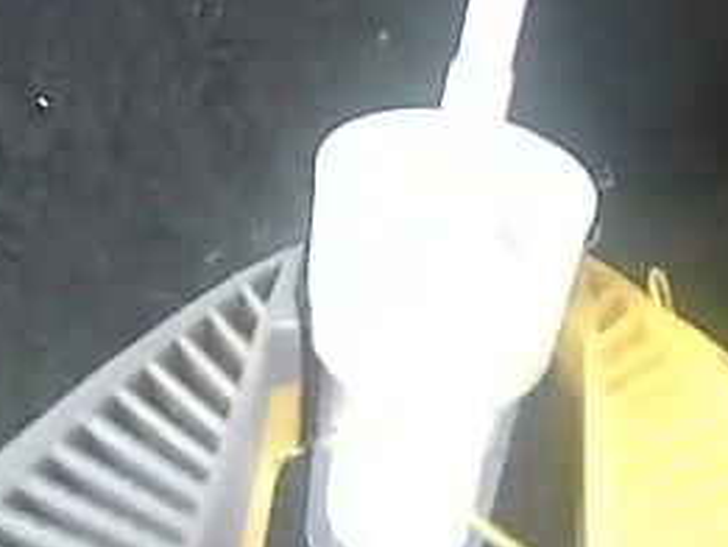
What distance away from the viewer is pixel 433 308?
0.357 ft

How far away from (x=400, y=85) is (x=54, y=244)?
0.054m

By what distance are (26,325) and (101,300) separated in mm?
12

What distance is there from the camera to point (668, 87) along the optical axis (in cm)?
14.3

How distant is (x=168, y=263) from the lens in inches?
6.70

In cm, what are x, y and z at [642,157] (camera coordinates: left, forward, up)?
(-3.3, 14.7, 1.3)

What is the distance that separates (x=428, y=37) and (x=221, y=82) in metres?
0.027

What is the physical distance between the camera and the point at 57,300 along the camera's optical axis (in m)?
0.177

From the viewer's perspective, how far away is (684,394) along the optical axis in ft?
0.351

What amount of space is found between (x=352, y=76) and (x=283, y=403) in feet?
0.175

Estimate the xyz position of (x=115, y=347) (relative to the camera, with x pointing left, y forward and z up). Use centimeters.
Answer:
(3.3, 17.7, -1.0)

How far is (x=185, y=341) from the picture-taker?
0.372 feet

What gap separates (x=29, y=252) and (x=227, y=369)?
7.2 cm

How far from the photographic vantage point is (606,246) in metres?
0.153

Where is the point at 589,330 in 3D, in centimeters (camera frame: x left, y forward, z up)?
(-2.1, 11.6, -0.5)

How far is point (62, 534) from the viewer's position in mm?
94

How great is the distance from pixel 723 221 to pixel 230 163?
0.062 meters

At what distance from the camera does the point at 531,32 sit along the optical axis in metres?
0.145
